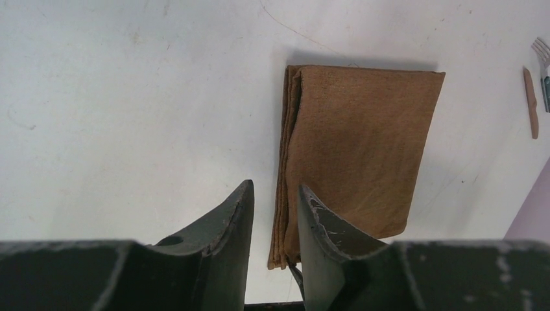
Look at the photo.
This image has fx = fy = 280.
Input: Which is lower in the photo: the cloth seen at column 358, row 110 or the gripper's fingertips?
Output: The gripper's fingertips
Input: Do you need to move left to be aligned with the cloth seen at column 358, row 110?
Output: No
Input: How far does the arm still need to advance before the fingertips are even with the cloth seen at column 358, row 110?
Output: Around 15.7 cm
